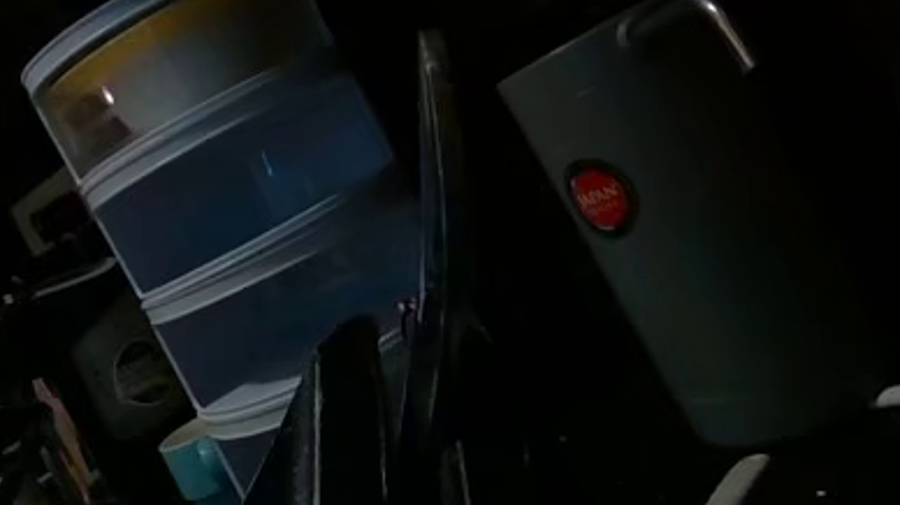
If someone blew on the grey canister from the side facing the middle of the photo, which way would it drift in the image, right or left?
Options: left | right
right
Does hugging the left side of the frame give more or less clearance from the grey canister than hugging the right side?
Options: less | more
more
